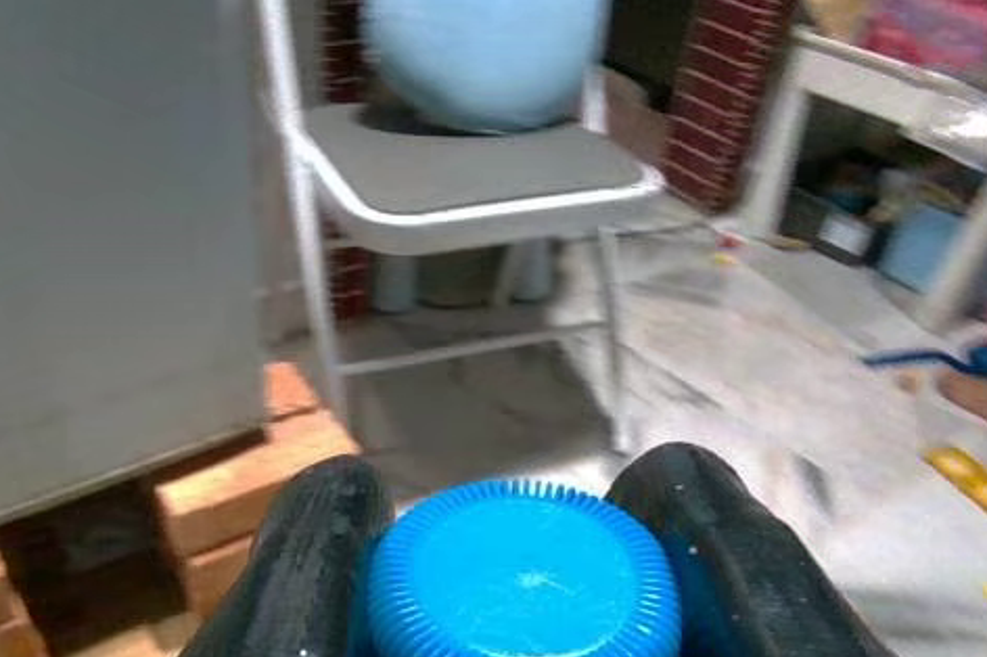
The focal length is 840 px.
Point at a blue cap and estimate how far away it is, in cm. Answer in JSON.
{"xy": [523, 603], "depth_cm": 7.3}
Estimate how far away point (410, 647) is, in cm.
7.1
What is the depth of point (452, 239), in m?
0.88
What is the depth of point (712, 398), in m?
1.35
